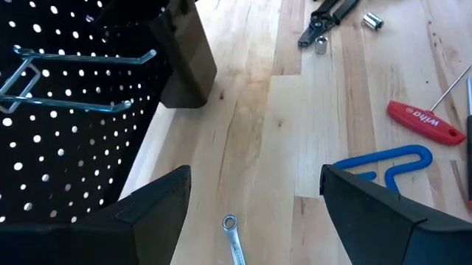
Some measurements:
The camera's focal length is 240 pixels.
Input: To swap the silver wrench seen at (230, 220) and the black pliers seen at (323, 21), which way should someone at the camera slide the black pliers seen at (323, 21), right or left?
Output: left
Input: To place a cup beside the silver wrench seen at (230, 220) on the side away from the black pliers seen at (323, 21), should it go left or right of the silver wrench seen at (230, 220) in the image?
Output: left
